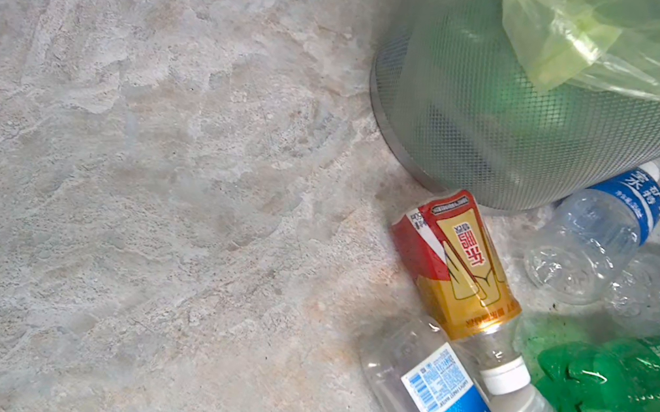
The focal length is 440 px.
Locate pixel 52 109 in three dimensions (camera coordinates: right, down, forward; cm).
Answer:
(-21.4, -6.9, 32.0)

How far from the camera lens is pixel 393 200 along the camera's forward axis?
0.383 meters

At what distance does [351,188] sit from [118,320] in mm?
201

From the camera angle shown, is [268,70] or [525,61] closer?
[525,61]

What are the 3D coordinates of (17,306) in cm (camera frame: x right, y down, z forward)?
(-20.3, 6.1, 27.3)

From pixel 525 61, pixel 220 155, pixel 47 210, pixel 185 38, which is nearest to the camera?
pixel 525 61

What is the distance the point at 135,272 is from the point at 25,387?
89 millimetres

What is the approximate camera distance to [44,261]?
286 millimetres

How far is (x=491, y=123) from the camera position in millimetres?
300

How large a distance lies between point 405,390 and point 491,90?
0.596 ft

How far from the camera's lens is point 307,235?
1.142 ft

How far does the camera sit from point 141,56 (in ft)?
1.173

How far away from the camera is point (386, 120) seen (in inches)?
15.23

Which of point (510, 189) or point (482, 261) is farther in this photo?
point (510, 189)

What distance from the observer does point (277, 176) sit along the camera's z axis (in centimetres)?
35.8

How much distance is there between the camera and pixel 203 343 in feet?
0.984

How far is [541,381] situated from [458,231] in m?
0.125

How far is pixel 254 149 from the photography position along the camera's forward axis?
0.359 meters

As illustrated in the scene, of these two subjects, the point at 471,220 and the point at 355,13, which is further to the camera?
the point at 355,13

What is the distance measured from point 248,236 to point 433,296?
142 millimetres

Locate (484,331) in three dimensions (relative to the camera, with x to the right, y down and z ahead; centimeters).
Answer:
(10.2, 7.8, 30.8)

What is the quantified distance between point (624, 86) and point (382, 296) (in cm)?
20.3

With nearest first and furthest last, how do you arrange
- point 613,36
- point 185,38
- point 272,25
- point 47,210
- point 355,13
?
point 613,36 → point 47,210 → point 185,38 → point 272,25 → point 355,13
